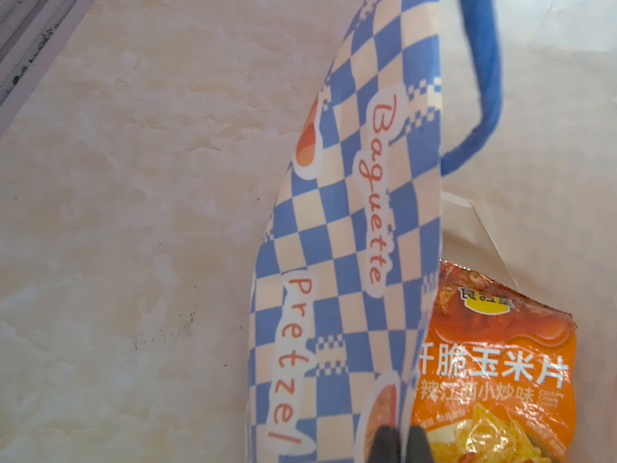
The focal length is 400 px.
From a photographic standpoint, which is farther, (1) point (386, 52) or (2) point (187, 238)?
(2) point (187, 238)

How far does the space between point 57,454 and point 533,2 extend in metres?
0.357

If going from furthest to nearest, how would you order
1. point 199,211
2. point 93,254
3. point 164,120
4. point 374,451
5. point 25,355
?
point 164,120
point 199,211
point 93,254
point 25,355
point 374,451

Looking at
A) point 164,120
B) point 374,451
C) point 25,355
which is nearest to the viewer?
point 374,451

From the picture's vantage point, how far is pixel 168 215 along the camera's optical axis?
1.166ft

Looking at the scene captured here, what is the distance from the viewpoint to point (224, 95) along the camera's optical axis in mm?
402

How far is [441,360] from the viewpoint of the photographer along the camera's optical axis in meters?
0.214

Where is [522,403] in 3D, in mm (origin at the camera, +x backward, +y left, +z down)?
(-204, -118, 89)

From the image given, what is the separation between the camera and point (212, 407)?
311mm

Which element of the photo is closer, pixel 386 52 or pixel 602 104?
pixel 386 52

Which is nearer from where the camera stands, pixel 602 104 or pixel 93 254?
pixel 602 104

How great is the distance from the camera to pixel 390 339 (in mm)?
98

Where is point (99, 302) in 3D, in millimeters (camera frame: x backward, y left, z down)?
(-327, 142, 46)

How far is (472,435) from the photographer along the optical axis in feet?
0.684

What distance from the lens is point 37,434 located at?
0.296 m

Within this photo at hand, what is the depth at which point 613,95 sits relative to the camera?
175 millimetres

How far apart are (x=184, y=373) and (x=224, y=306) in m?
0.050

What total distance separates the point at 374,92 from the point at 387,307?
2.01 inches

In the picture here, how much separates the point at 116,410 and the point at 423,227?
0.941 ft

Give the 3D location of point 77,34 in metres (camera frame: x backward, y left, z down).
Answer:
(-0.400, 0.193, -0.162)

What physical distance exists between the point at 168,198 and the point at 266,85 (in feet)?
0.466

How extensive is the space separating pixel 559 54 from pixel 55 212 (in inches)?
13.83

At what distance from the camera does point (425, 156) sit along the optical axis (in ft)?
0.269
